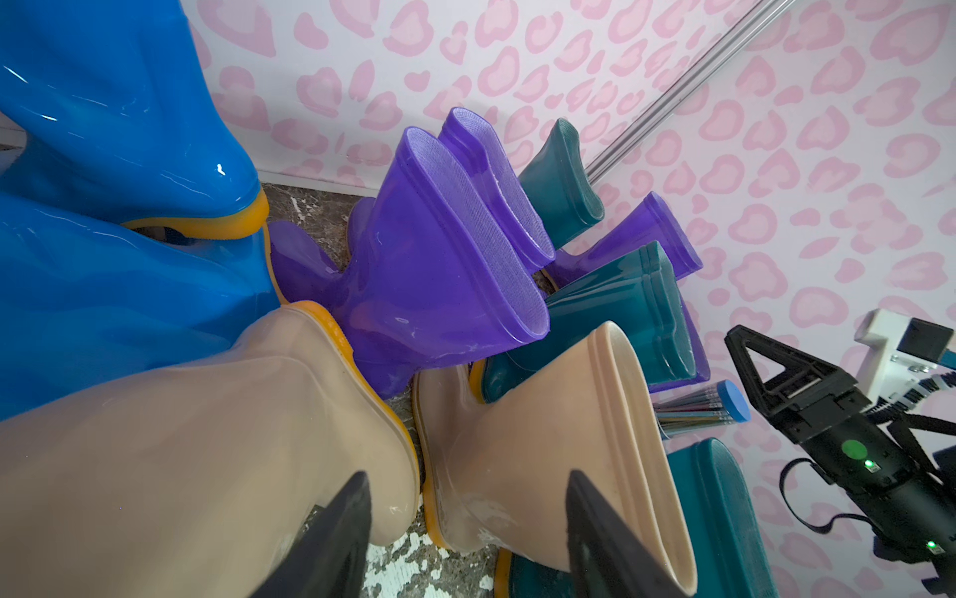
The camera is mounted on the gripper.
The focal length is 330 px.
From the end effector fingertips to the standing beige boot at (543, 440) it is 7.8 in.
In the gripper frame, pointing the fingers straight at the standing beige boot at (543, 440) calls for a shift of 2.5 in right and 5.2 in down.
